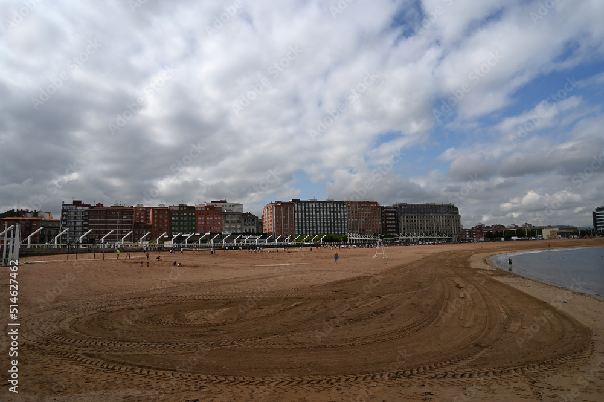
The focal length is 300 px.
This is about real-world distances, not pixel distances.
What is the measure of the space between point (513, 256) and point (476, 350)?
185 feet

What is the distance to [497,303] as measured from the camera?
1434 centimetres

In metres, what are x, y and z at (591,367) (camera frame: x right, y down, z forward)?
(7.42, 4.26, 7.68)

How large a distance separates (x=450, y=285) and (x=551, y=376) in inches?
490

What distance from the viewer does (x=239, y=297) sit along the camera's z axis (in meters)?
14.6

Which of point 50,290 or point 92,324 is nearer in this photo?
point 92,324

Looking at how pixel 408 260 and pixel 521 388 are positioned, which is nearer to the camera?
pixel 521 388

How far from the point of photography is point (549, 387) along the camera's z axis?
6535 millimetres

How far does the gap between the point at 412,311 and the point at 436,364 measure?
514 cm

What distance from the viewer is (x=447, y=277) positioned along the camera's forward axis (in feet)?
74.2

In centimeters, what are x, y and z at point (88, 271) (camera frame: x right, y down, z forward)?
(-1780, 584, 2498)

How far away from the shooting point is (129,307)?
1259 cm

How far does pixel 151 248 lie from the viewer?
71.6 meters

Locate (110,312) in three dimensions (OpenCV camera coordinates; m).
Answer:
(-7.53, 4.38, 11.80)

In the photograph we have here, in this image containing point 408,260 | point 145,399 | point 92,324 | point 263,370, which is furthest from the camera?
point 408,260

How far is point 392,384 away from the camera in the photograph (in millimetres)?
6406

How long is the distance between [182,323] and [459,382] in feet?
28.3

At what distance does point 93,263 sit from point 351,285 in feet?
95.2

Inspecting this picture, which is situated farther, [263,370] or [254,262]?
[254,262]

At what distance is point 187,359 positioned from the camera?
748 cm

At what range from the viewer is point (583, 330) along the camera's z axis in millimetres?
10750

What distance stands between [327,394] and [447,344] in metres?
4.82

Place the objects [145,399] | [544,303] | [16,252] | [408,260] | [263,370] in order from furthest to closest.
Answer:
1. [408,260]
2. [16,252]
3. [544,303]
4. [263,370]
5. [145,399]
